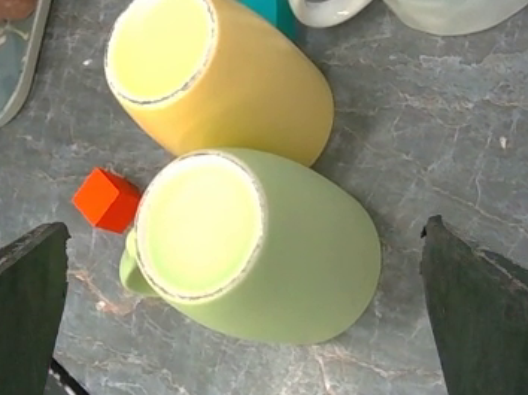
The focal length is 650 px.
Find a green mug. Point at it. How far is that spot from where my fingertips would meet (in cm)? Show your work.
Where the fingertips would meet: pixel (243, 235), depth ≈ 15.0 cm
Green mug: pixel (255, 246), depth ≈ 22.3 cm
Forward = object depth − fingertip depth = 22.3 − 15.0 = 7.3 cm
Right of the fingertips ≈ 0.3 cm
Down from the fingertips ≈ 1.2 cm
Distance = √(forward² + right² + down²) = √(7.3² + 0.3² + 1.2²) = 7.4 cm
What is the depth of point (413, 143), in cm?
31.3
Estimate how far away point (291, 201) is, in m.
0.241
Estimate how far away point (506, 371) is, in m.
0.100
